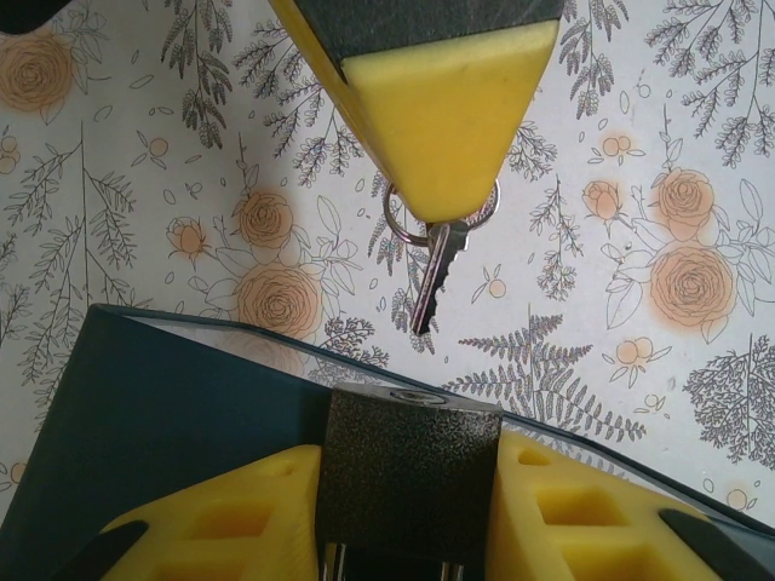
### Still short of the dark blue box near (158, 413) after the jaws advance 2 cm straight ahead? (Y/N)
N

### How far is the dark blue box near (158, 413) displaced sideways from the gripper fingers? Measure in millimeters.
51 left

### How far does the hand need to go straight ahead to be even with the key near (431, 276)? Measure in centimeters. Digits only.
2.6

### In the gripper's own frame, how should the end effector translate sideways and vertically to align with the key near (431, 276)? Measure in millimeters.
7 right and 29 up

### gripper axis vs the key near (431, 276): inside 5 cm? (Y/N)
Y

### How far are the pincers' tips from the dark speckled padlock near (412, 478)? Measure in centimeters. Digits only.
1.1

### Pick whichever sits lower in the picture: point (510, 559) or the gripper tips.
point (510, 559)

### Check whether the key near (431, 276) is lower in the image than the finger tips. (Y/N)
N

